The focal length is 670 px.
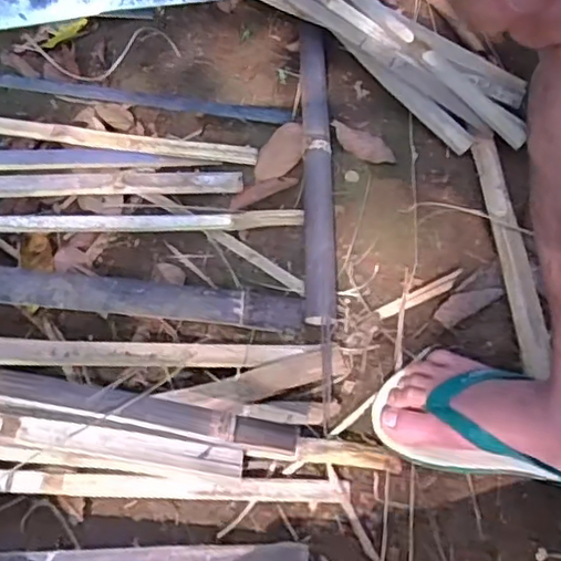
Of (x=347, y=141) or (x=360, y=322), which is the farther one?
(x=347, y=141)

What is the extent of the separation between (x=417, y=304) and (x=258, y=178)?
25.7 cm

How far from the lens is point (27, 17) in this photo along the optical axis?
244 millimetres

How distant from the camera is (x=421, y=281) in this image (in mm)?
804

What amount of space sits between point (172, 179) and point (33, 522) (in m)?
0.39

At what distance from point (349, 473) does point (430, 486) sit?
0.08 meters

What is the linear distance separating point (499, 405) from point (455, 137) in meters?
0.36

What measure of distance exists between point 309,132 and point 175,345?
31.7 centimetres

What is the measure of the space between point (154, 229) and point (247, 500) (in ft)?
1.02

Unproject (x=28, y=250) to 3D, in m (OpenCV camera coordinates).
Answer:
(-0.310, -0.039, 0.819)

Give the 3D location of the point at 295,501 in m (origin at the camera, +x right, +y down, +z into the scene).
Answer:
(0.014, 0.208, 0.713)

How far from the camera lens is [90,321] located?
2.559 ft

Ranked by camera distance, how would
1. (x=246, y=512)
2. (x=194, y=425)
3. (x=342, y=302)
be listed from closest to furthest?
(x=194, y=425) → (x=246, y=512) → (x=342, y=302)

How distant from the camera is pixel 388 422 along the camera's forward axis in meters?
0.71

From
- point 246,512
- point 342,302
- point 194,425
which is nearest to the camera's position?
point 194,425

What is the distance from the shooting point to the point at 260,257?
32.23 inches

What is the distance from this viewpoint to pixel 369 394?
0.76 meters

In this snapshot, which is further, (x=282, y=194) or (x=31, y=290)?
(x=282, y=194)

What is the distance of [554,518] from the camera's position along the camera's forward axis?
0.70 meters

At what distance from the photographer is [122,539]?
70.4 centimetres

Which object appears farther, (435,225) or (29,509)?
(435,225)

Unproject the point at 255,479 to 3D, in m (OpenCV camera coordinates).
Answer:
(-0.026, 0.187, 0.708)

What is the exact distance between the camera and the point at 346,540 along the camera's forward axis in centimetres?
70.7
